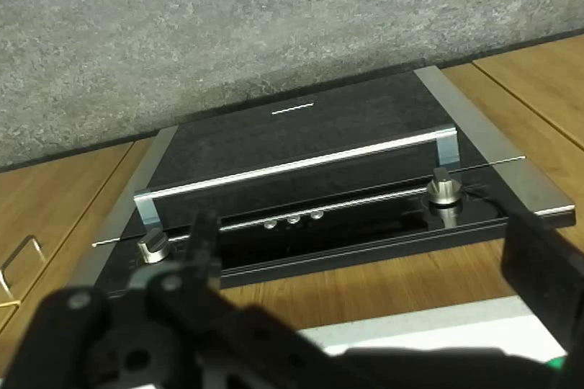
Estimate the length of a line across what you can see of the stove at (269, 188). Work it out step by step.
Actual span ≈ 58.9 cm
Opposite edges: (107, 219), (511, 143)
Span in the image = sqrt((511 - 107)^2 + (219 - 143)^2) = 411 px
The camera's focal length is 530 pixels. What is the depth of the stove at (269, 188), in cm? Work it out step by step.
Depth = focal length * actual span / span in the image = 530 * 58.9 / 411 = 76.0 cm
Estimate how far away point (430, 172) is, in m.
0.673
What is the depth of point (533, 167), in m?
0.619
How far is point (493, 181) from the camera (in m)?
0.619
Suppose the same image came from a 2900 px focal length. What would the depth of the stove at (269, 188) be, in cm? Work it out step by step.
Depth = focal length * actual span / span in the image = 2900 * 58.9 / 411 = 415.6 cm
